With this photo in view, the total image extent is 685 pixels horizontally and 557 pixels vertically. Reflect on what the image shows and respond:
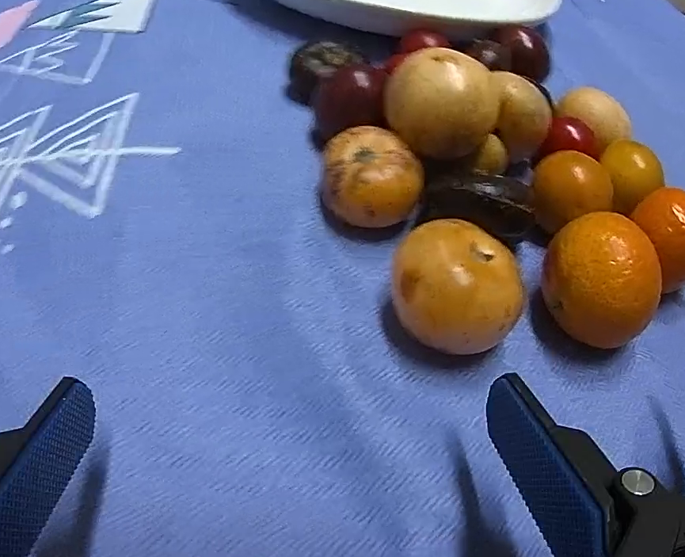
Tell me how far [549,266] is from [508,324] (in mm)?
32

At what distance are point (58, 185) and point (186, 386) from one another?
0.117m

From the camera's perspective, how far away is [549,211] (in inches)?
7.34

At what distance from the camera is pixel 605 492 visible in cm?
7.0

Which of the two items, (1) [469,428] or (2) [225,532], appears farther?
(1) [469,428]

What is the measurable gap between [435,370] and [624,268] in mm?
73

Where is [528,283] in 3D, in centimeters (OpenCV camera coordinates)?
(7.4, 0.3, 18.4)

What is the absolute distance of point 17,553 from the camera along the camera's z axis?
6.5cm

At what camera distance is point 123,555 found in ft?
0.366

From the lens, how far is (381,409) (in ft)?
0.485

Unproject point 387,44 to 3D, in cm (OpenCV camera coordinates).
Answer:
(3.1, -14.4, 27.8)

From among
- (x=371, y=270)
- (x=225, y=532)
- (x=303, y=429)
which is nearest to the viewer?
(x=225, y=532)

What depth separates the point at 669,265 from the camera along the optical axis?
165 mm

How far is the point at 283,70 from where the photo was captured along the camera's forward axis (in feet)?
0.824

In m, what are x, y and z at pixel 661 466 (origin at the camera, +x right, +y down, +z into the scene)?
(0.116, 0.069, 0.138)

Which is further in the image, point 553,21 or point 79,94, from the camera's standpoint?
point 553,21

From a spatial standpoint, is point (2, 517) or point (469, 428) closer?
point (2, 517)

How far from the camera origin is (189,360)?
151 mm

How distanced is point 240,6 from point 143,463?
0.298m

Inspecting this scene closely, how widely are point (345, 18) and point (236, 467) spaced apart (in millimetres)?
239

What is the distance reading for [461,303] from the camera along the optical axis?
140 millimetres

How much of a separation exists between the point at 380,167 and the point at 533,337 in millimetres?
84

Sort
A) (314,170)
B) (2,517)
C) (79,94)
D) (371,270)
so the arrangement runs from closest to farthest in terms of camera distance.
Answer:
(2,517) < (371,270) < (314,170) < (79,94)
